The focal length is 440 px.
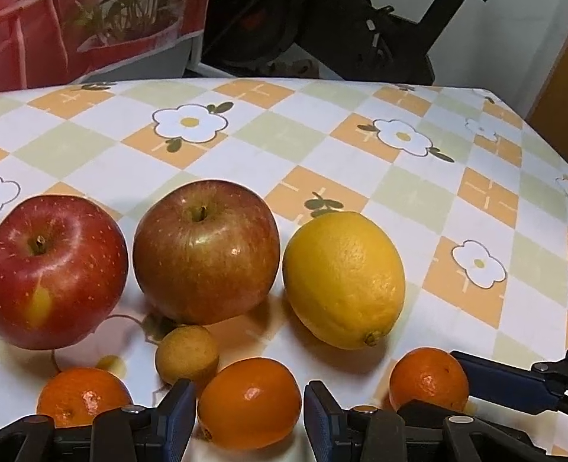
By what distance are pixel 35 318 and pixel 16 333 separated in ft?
0.044

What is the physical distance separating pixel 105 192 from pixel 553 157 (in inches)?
18.37

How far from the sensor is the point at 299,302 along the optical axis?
0.194m

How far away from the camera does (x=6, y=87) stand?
0.708 metres

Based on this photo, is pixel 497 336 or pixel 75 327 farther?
pixel 497 336

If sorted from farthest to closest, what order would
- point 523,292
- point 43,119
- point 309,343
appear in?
point 43,119 > point 523,292 > point 309,343

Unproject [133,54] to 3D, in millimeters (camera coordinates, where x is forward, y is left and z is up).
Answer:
(998, 361, 449)

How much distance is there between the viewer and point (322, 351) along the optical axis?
0.681 ft

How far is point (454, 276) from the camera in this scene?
0.866ft

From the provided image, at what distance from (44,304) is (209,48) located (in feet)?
4.323

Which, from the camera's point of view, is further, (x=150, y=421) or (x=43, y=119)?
(x=43, y=119)

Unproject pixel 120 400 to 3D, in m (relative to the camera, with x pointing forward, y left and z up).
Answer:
(0.142, 0.058, -0.060)

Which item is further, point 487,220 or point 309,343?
point 487,220

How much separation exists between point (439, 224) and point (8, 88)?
812 millimetres

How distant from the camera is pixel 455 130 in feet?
1.357

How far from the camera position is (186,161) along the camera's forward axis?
289 mm

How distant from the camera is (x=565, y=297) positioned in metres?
0.276

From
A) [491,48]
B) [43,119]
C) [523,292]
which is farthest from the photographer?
[491,48]

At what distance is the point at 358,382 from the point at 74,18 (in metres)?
0.910

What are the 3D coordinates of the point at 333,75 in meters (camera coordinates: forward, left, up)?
(1.352, -0.164, 0.497)

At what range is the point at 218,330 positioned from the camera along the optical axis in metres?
0.204

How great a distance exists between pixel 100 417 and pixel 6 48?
0.836m

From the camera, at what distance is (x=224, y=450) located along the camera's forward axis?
164 mm
